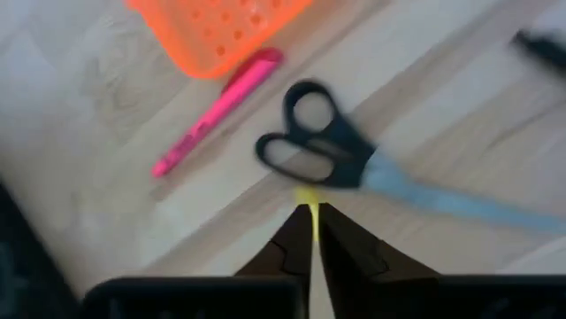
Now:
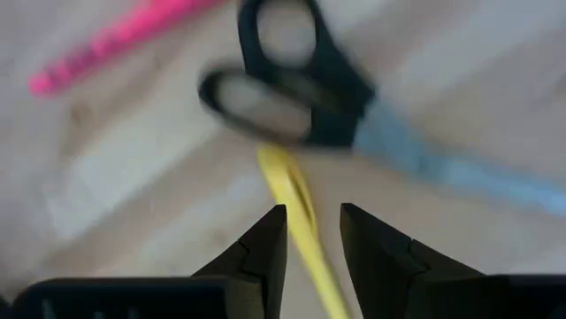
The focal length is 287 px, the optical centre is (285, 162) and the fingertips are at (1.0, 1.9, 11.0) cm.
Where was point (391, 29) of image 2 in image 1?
[383, 106]
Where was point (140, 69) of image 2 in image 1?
[213, 138]
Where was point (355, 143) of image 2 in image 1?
[363, 184]
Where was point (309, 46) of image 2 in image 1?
[329, 120]
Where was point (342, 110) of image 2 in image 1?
[353, 161]
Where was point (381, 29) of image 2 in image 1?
[378, 105]
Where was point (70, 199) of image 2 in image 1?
[154, 232]
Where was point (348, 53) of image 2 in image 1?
[355, 123]
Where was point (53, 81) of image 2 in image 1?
[167, 164]
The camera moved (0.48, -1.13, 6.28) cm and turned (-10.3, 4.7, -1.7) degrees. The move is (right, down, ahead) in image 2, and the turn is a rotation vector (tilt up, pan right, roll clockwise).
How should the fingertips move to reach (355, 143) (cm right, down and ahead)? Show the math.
In image 1: (363, 184)
Lens distortion: small, but there's too little parallax to triangulate reliably
Depth: about 14.0 cm
Right of the camera = (x - centre x) * depth / focal length = (355 - 285) * 14.0 / 287 = 3.4 cm
Down from the camera = (y - centre y) * depth / focal length = (143 - 162) * 14.0 / 287 = -0.9 cm
Offset = (right, down, depth) - fingertips = (3.4, -0.9, 14.0) - (1.0, 1.9, 11.0) = (2.4, -2.8, 3.0) cm
Is that point where the fingertips would close? no
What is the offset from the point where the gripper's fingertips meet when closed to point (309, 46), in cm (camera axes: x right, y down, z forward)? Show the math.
In image 1: (329, 120)
Lens distortion: small
Without the rotation = (329, 120) rotated by (10.3, -4.7, 1.7) degrees = (309, 67)
Shift in y = 67 - 46 = 21 px
Pixels from centre = 67 - 162 = -95 px
Depth = (focal length * move down - pixels from centre * move ahead) / shift = (287 * (-1.13) - (-95) * 6.28) / 21 = (-324.31 - (-596.6)) / 21 = 272.29 / 21 = 13.0 cm
Right of the camera = (x - centre x) * depth / focal length = (309 - 285) * 13.0 / 287 = 1.1 cm
Down from the camera = (y - centre y) * depth / focal length = (46 - 162) * 13.0 / 287 = -5.3 cm
Offset = (right, down, depth) - fingertips = (1.1, -5.3, 13.0) - (1.0, 1.9, 11.0) = (0.1, -7.2, 2.0) cm
Is that point where the fingertips would close? no
